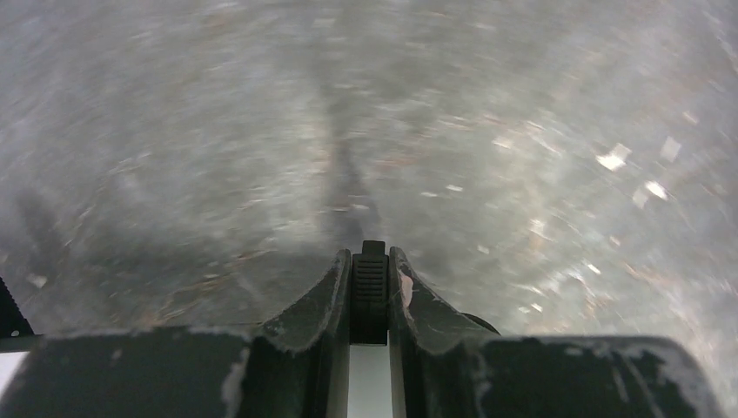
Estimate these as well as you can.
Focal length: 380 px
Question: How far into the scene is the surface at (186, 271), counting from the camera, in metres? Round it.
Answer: 0.18

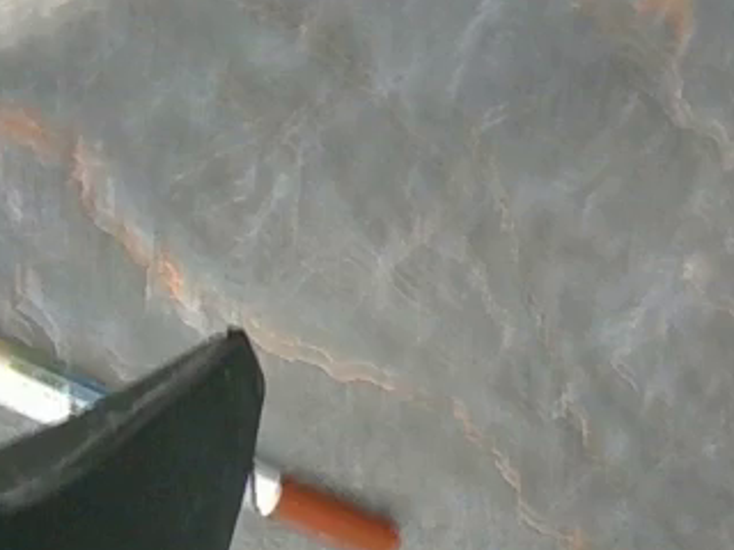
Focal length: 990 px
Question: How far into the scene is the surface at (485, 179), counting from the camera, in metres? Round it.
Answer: 0.27

